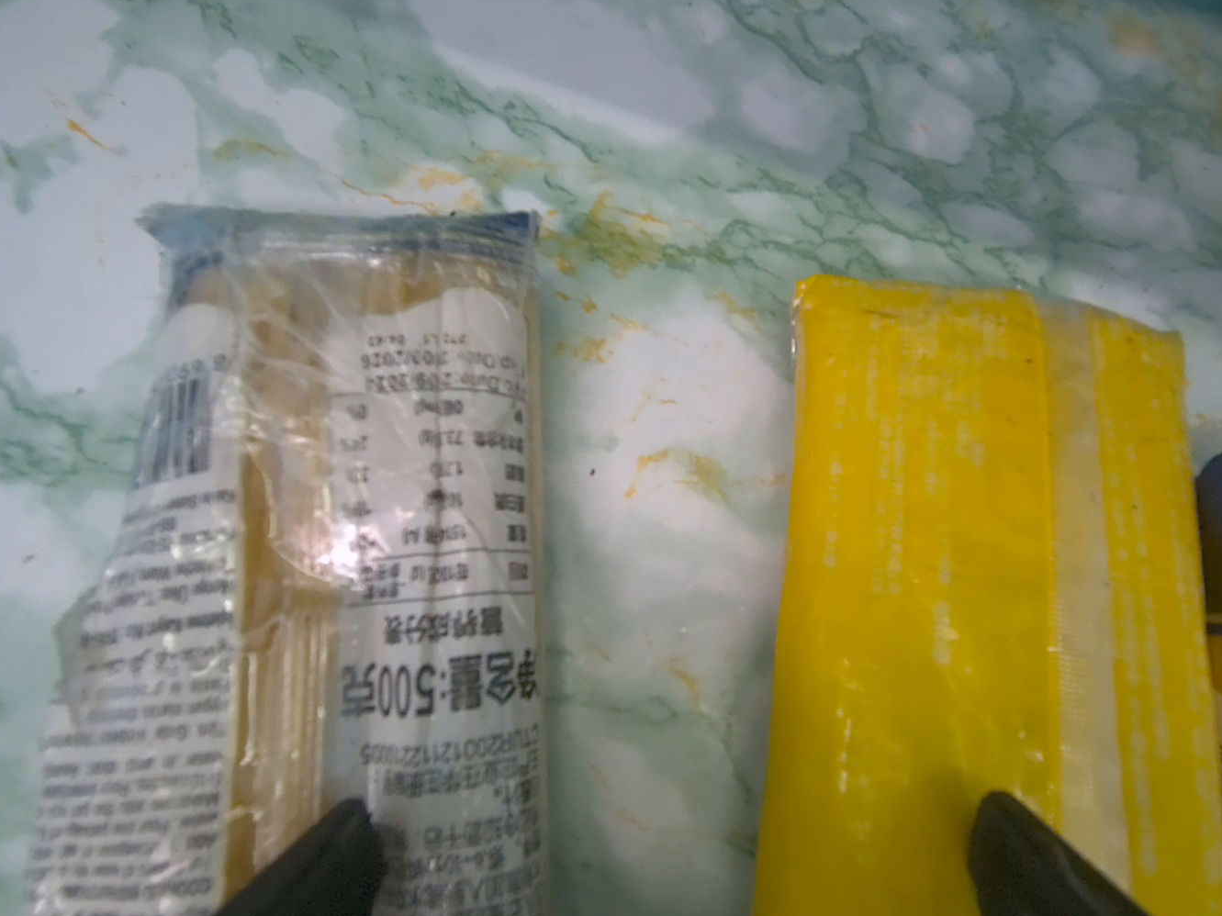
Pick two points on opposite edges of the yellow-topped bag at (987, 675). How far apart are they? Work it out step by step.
Real size ≈ 7.4 cm
Edge pixels: (776, 660), (1211, 692)
Apparent size = √((1211 - 776)² + (692 - 660)²) = 436 px
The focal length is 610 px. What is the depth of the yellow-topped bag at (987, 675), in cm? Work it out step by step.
Distance from the camera = focal length × real size / apparent size = 610 × 7.4 / 436 = 10.4 cm
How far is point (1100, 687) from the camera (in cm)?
10.3
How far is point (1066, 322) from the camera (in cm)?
12.4
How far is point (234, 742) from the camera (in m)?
0.089
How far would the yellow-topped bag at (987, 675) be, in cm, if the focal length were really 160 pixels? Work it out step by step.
Distance from the camera = focal length × real size / apparent size = 160 × 7.4 / 436 = 2.7 cm
